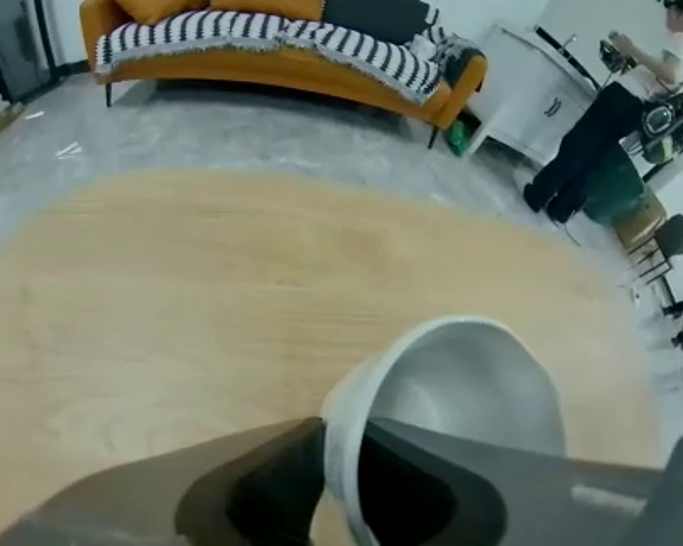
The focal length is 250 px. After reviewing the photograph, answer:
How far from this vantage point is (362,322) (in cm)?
17.1

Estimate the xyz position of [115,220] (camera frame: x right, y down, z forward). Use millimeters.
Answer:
(-168, -42, 151)

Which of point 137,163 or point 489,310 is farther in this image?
point 137,163

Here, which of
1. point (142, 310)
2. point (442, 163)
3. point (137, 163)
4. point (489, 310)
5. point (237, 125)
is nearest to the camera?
point (142, 310)

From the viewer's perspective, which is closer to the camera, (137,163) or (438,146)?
(137,163)

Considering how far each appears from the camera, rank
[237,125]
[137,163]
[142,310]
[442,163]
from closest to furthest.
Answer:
[142,310]
[137,163]
[237,125]
[442,163]

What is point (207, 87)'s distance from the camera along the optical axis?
1.04m

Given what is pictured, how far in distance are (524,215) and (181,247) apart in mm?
1660

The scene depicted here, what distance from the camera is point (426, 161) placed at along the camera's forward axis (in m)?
1.20

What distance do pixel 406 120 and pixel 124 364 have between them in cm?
166.4

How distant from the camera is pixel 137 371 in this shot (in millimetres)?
113

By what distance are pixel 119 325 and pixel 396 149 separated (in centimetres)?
128.0

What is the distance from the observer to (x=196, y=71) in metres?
0.78

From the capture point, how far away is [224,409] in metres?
0.12

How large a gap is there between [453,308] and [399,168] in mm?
1028

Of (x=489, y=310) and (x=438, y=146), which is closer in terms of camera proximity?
(x=489, y=310)

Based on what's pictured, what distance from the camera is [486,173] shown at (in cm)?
137.0

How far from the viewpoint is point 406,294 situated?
0.19 meters

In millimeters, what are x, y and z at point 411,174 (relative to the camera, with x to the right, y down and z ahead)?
(312, -436, 1088)

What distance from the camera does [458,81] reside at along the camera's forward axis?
92.3 centimetres

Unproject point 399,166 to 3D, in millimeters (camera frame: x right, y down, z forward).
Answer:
(262, -477, 1095)

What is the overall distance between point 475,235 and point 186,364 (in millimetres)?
285

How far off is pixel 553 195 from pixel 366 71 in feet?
4.25
